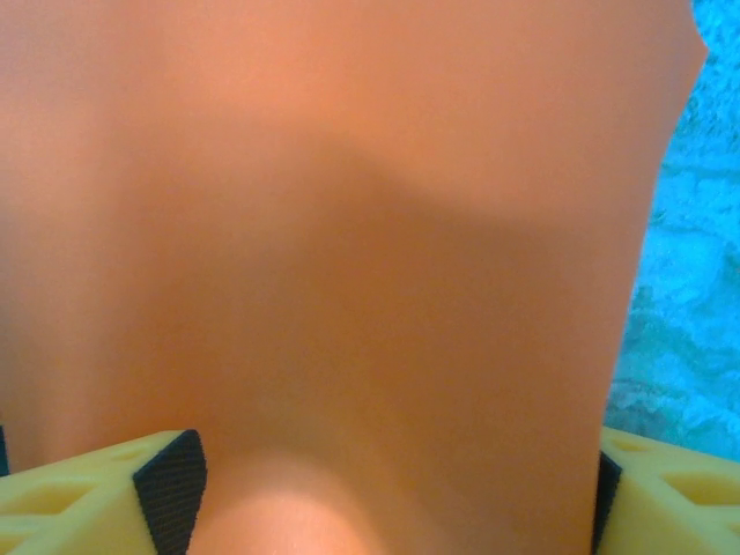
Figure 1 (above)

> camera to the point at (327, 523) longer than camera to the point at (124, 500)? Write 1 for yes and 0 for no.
1
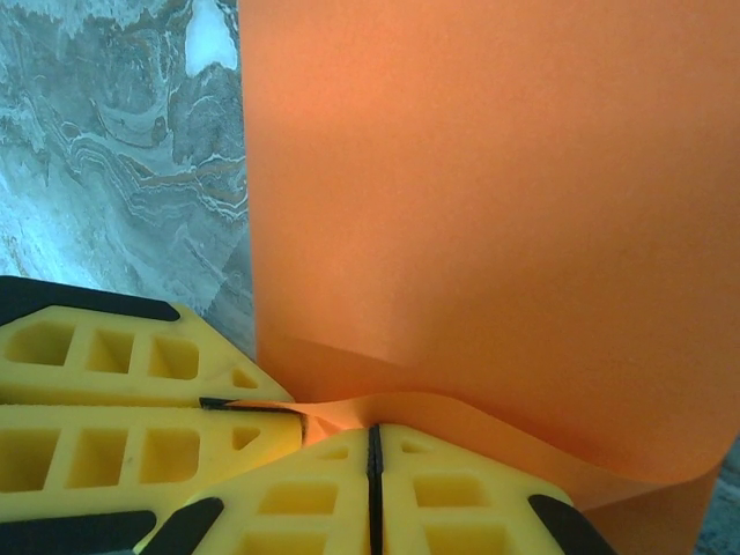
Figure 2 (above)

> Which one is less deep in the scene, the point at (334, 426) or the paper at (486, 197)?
paper at (486, 197)
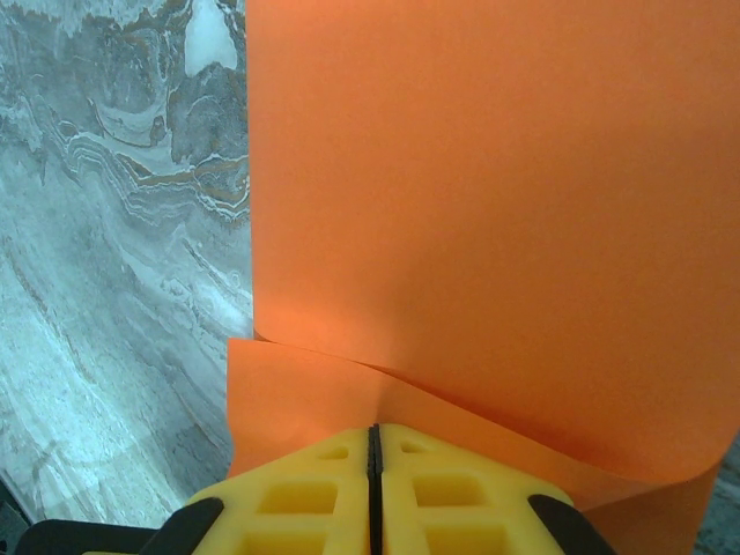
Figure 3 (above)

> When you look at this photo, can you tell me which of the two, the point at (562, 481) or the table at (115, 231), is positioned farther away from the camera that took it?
table at (115, 231)
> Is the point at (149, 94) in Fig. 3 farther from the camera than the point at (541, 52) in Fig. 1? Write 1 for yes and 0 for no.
1
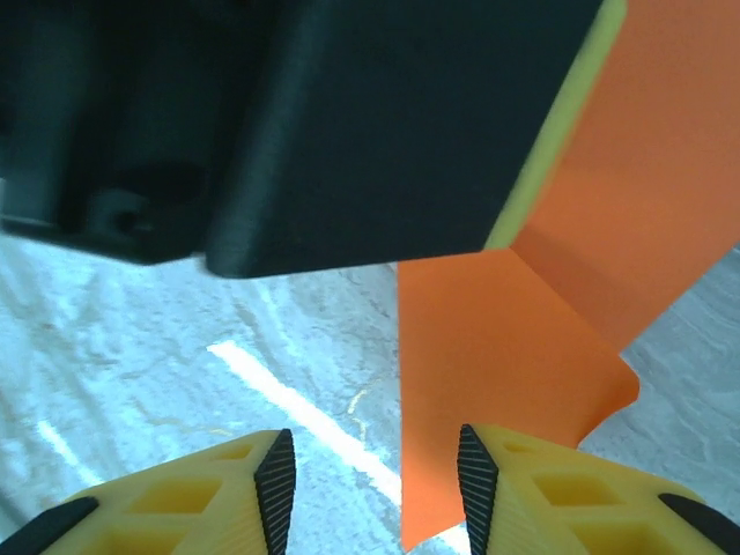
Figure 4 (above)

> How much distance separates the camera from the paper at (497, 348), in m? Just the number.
0.145
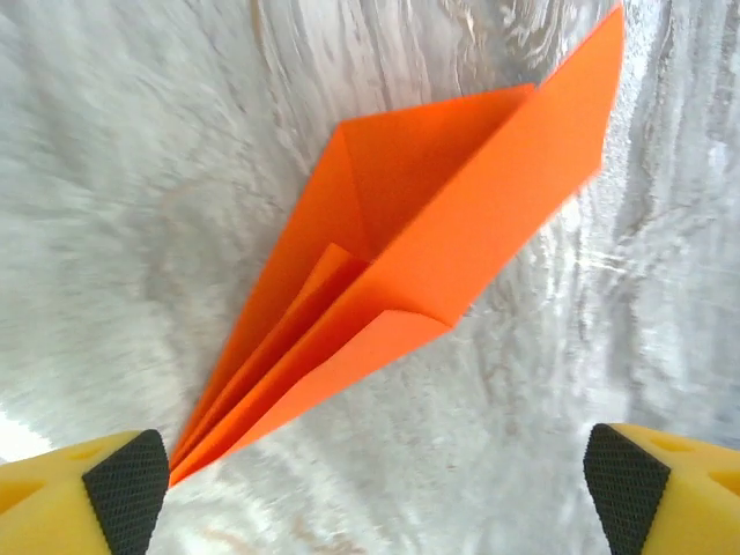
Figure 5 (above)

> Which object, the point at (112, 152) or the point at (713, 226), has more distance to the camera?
point at (713, 226)
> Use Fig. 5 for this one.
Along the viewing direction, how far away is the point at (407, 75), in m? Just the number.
0.161
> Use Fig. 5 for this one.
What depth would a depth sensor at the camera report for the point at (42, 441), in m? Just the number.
0.120
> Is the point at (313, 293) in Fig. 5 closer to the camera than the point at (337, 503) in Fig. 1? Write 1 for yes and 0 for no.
0
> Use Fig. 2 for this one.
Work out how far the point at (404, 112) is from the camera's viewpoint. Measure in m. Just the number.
0.075
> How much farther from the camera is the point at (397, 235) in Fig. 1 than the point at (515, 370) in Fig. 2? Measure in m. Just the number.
0.023
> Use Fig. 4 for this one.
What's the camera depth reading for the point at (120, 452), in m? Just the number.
0.183
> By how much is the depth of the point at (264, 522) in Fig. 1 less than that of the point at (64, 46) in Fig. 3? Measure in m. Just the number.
0.052
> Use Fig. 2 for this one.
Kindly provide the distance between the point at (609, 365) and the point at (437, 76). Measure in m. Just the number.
0.050
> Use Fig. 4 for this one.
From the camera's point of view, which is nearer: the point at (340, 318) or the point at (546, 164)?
point at (546, 164)
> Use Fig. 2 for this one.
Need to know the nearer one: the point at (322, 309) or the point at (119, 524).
point at (119, 524)
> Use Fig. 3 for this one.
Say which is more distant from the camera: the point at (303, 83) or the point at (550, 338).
point at (303, 83)
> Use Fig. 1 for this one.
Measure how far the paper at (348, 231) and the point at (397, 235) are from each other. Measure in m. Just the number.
0.011
